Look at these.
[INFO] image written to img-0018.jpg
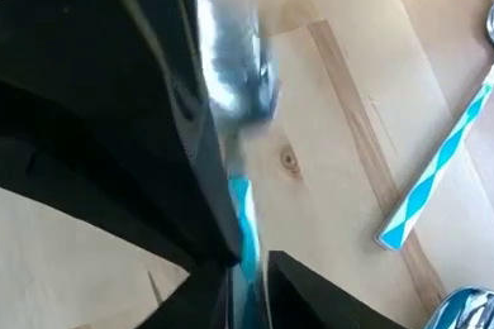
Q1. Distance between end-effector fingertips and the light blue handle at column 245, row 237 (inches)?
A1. 0.4 in.

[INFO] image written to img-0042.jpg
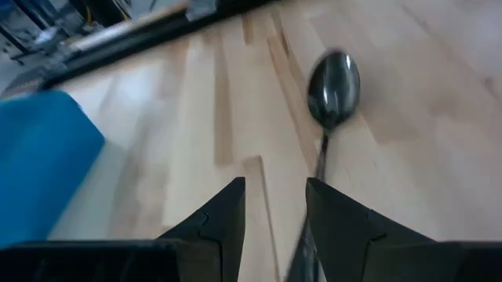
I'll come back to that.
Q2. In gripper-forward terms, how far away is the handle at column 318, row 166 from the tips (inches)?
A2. 3.0 in.

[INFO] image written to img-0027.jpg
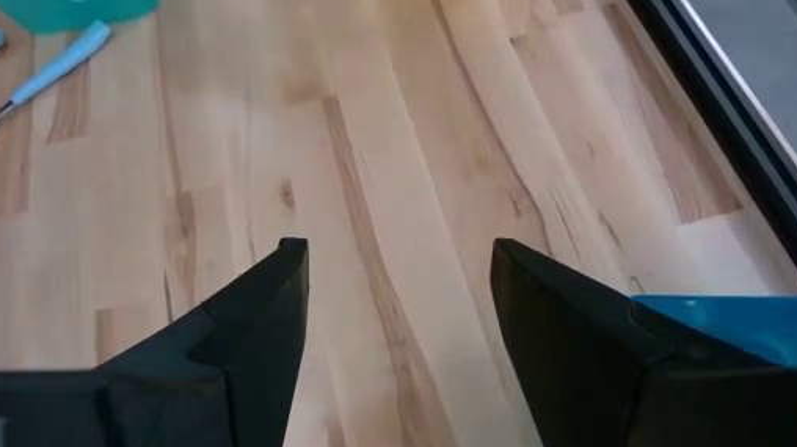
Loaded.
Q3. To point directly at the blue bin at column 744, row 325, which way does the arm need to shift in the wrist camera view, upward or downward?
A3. Down.

